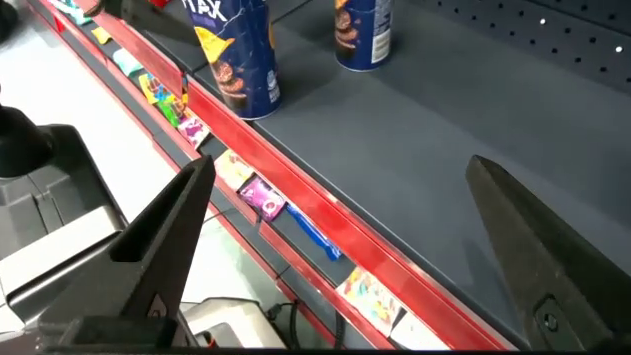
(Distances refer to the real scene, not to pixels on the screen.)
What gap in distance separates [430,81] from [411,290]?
236 mm

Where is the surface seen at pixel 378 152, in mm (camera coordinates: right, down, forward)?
(62, -24, 328)

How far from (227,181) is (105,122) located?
1130 mm

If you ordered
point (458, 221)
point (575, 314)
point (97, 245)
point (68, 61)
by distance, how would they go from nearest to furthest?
1. point (575, 314)
2. point (458, 221)
3. point (97, 245)
4. point (68, 61)

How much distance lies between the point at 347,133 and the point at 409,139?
0.206ft

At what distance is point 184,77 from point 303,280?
80.3cm

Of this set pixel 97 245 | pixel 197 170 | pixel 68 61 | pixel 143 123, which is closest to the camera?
pixel 197 170

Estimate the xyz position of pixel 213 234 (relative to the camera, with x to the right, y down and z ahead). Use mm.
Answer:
(-381, 215, 1237)

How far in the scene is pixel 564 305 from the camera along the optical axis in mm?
74

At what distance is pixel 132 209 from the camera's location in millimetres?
1339

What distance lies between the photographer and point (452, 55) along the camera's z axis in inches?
15.74

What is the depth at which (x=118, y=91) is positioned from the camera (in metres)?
1.590

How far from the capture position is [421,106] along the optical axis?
0.357 m

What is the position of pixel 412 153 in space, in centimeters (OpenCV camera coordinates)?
(9.5, -2.3, 32.4)

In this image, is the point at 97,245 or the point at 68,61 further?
the point at 68,61

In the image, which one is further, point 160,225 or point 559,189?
point 559,189

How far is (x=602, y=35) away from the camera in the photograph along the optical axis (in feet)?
1.105

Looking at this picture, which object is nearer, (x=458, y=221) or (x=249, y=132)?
(x=458, y=221)

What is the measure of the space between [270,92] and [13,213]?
39.7cm

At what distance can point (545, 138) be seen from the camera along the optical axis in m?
0.325

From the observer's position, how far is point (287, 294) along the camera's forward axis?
1069 millimetres

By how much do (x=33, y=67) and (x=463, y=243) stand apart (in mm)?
2393

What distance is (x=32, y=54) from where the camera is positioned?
74.49 inches
